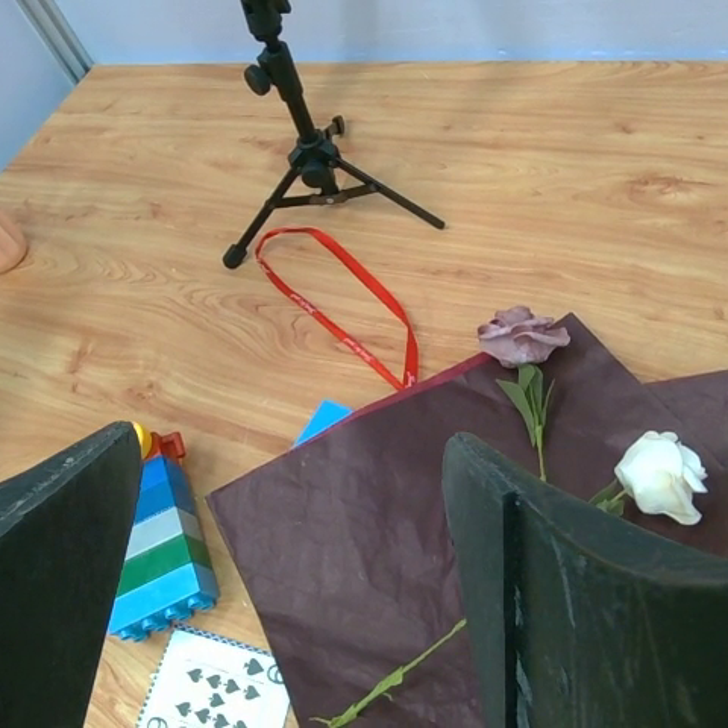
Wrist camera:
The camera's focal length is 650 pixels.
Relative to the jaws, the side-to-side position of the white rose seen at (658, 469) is 184 mm right.
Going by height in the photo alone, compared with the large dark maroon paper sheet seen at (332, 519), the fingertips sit higher.
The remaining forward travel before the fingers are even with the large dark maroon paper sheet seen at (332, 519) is 98 mm.
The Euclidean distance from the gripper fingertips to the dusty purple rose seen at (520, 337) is 294 mm.
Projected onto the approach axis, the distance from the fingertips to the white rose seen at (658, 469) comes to 90 mm.
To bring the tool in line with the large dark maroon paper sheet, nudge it right.
